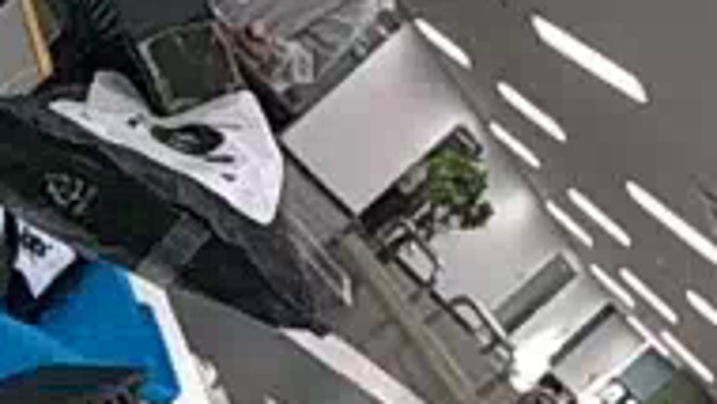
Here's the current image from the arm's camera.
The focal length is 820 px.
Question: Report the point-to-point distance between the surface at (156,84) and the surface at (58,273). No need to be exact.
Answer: My estimate is 0.4 m.

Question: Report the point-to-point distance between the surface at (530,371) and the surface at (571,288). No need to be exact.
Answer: My estimate is 1.0 m.

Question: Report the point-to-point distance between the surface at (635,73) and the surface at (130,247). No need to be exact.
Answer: My estimate is 5.5 m.

